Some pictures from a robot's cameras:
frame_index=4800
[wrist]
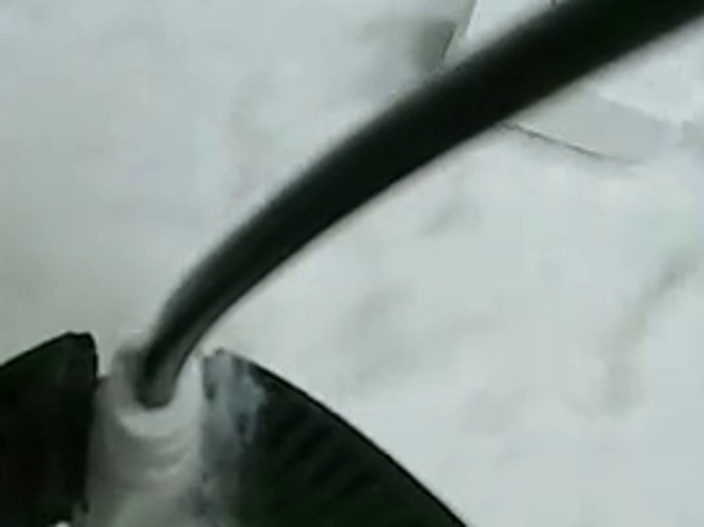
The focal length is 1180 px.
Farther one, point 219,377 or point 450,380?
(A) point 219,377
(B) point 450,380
B

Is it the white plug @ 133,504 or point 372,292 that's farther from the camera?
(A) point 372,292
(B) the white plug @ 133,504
A

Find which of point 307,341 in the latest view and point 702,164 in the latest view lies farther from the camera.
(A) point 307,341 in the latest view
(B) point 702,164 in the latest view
B

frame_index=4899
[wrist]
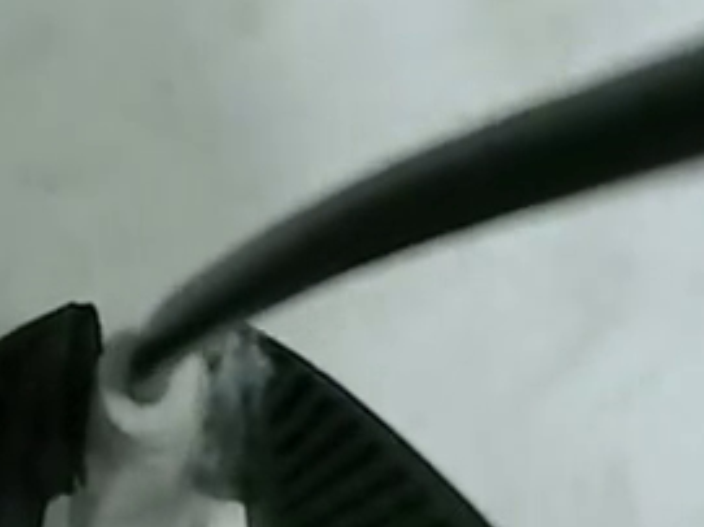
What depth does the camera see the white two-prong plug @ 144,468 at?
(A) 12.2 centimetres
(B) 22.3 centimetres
A

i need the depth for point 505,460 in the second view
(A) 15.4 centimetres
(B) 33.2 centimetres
A

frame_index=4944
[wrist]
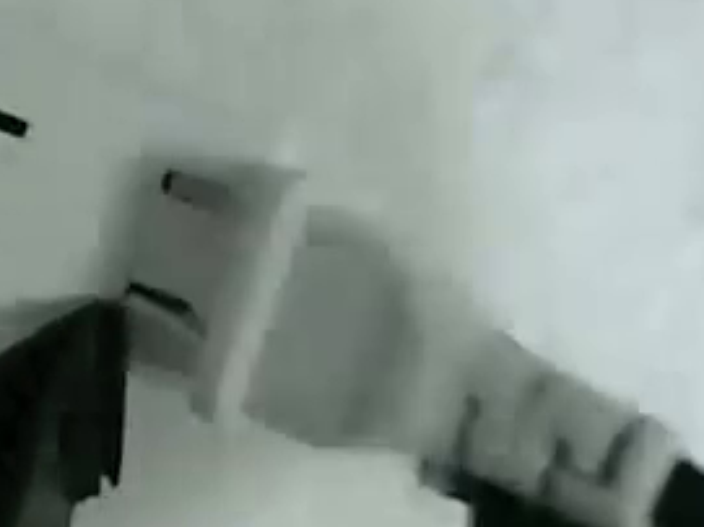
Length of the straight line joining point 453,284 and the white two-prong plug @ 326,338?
2.5 centimetres.

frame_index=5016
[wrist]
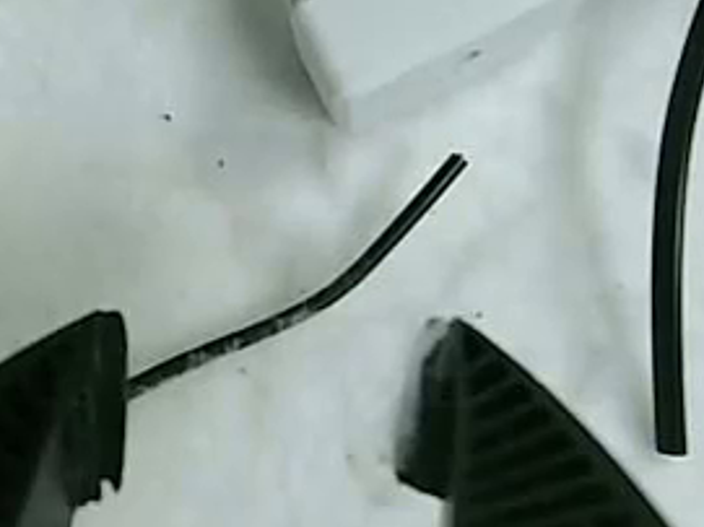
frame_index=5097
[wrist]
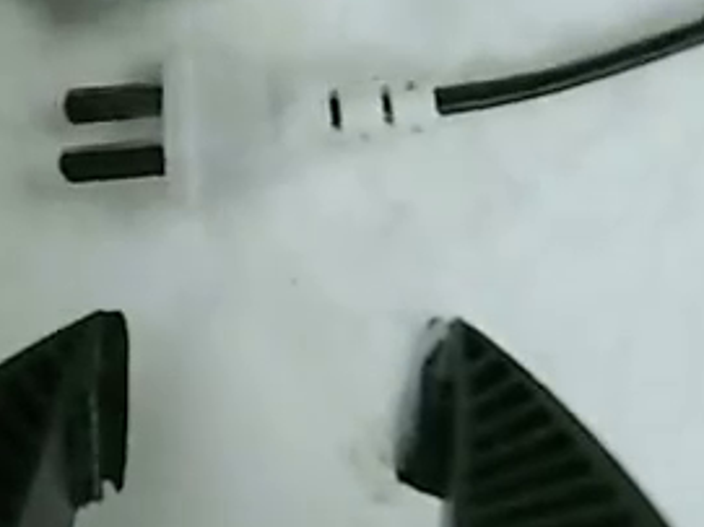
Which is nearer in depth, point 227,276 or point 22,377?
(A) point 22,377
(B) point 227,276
A

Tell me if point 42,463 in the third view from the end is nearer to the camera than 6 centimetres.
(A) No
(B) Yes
A

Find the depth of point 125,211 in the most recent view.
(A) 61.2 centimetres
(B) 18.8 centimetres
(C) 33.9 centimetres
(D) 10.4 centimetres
B

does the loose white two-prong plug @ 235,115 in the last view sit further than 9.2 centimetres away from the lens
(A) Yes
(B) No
A

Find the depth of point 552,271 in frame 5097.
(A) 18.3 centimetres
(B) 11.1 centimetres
A

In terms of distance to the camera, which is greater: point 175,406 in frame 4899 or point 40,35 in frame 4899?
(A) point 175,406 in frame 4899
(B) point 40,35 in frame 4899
B

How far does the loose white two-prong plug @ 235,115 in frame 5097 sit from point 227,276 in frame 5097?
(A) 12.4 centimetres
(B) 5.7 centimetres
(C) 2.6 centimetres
C

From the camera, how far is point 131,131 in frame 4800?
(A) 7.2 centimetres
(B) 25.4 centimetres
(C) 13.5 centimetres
B

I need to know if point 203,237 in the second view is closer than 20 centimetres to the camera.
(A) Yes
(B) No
A

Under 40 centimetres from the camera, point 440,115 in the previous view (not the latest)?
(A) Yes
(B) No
A

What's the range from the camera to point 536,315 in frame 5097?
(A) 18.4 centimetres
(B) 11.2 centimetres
A

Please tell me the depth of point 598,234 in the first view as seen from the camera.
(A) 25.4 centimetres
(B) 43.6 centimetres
A

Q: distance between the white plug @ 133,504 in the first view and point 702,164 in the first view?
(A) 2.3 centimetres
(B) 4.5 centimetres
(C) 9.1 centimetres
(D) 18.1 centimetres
D

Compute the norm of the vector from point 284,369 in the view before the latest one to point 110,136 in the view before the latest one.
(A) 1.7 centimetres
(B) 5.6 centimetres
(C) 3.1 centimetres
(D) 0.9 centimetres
B

